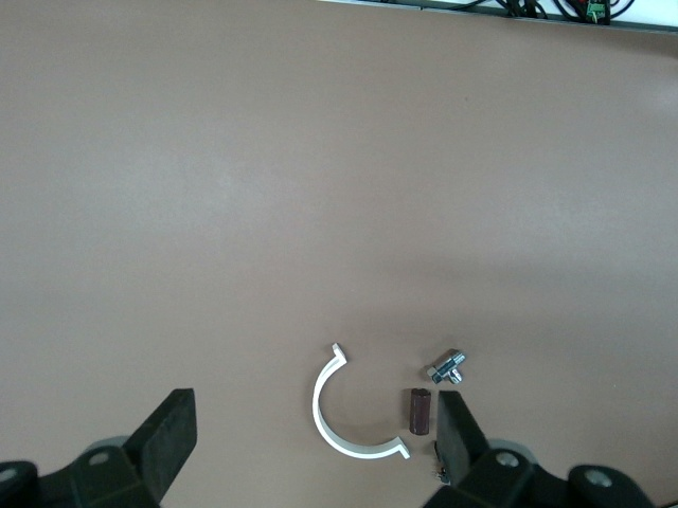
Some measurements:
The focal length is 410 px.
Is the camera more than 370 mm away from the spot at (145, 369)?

Yes

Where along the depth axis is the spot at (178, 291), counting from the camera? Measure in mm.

598 mm

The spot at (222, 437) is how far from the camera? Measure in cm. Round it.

62 cm

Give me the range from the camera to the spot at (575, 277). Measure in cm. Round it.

61 cm

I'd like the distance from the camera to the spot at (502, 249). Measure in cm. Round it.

60 cm

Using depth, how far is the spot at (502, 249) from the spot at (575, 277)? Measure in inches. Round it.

5 in

